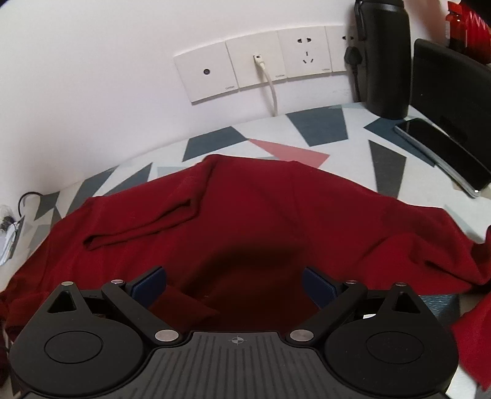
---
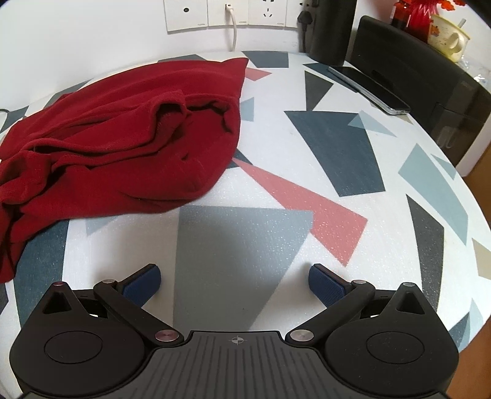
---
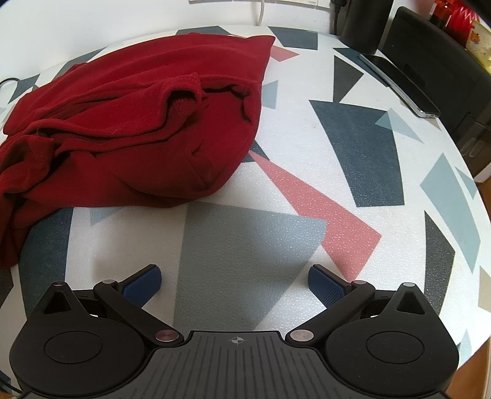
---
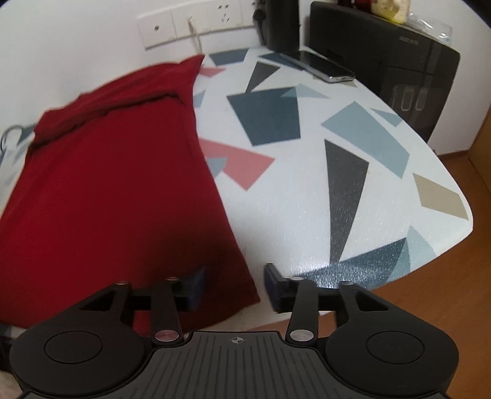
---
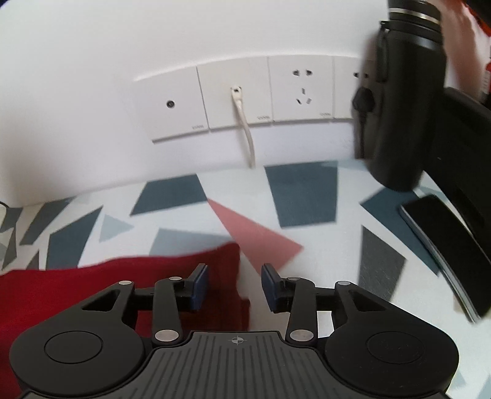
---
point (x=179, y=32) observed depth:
8 in.
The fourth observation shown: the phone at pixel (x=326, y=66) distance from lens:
14 in.
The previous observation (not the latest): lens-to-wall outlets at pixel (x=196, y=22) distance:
16 in.
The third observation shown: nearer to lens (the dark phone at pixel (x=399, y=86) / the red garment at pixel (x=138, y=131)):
The red garment.
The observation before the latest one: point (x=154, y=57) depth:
18 in.
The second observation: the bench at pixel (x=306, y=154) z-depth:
9 in.
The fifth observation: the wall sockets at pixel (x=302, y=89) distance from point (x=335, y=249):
8 in.
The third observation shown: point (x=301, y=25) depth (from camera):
13 in.
